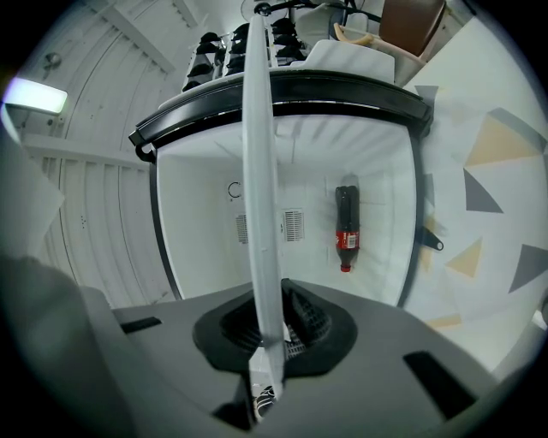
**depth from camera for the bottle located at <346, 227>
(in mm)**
303

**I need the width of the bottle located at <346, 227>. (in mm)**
57

